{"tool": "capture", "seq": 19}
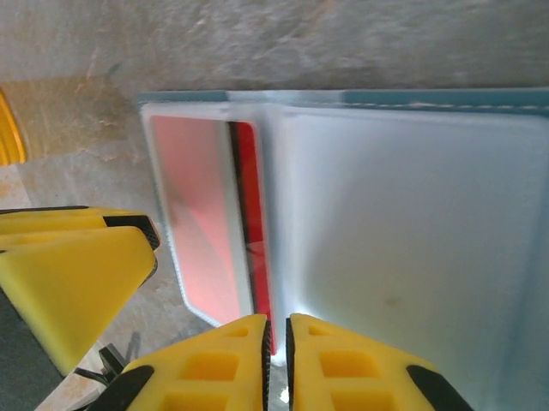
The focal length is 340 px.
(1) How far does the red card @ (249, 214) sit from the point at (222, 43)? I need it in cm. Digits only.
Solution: 5.3
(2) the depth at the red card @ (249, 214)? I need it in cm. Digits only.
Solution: 10.9
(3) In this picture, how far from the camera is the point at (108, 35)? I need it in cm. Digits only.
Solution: 14.7
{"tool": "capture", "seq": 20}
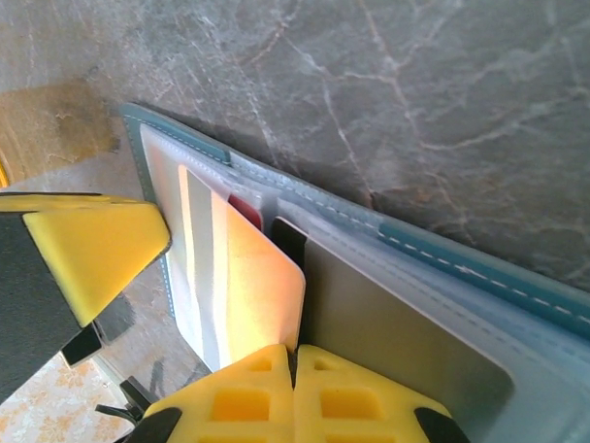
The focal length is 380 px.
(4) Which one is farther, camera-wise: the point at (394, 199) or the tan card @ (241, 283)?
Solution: tan card @ (241, 283)
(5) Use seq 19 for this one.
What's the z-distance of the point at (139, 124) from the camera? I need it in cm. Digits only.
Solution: 15.6
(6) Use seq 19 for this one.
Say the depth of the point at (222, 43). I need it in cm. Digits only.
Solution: 10.0
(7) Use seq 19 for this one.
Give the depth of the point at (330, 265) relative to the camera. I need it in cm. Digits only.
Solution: 9.3
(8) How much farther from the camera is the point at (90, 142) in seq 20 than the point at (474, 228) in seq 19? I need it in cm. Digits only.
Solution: 10.3
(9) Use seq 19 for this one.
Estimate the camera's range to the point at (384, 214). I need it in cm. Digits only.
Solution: 7.8
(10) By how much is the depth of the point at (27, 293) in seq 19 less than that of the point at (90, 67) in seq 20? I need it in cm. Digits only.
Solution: 5.6
